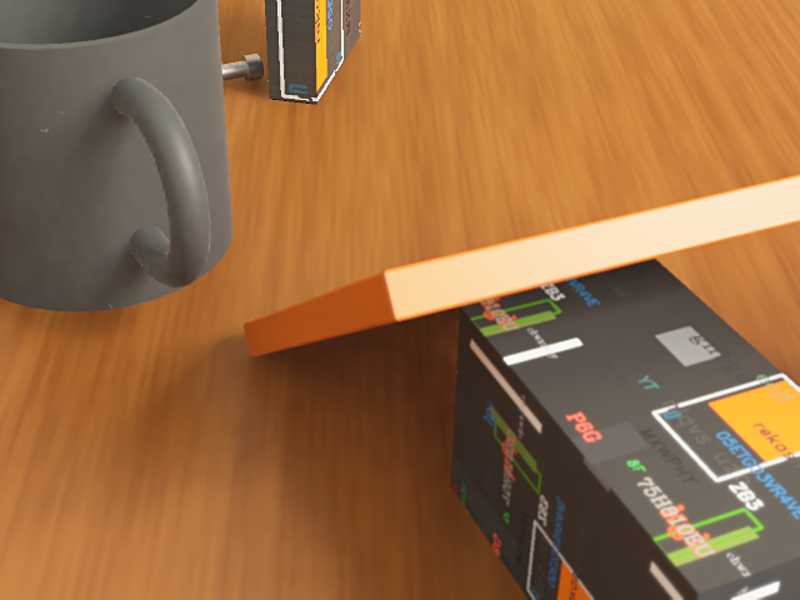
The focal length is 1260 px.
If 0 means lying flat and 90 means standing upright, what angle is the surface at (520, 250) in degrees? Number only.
52
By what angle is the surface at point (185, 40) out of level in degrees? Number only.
90
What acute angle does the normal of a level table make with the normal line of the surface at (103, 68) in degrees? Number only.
90
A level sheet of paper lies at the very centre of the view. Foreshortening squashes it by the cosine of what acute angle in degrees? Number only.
55
